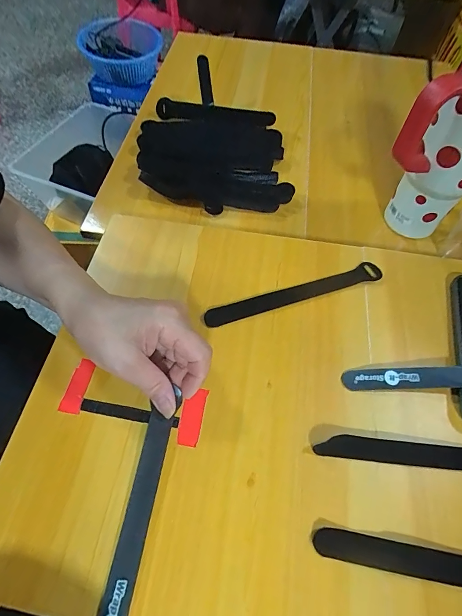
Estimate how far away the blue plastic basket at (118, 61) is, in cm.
115.0
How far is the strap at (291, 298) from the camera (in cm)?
35.6
